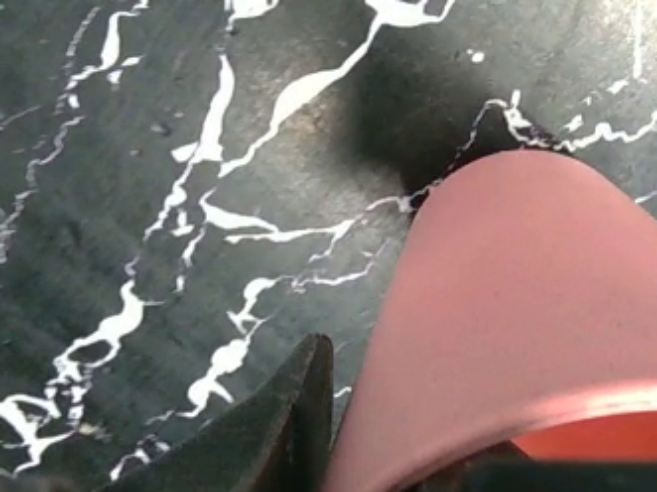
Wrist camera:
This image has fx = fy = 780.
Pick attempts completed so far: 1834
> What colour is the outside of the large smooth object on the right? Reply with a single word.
Pink
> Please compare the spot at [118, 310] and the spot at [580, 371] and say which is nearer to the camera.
The spot at [580, 371].
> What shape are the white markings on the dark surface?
They are thin, jagged, branching lines like veins.
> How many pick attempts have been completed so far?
1834 pick attempts
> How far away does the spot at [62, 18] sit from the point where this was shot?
8.2in.
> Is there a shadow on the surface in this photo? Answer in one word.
Yes
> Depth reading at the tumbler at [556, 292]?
3.9in.
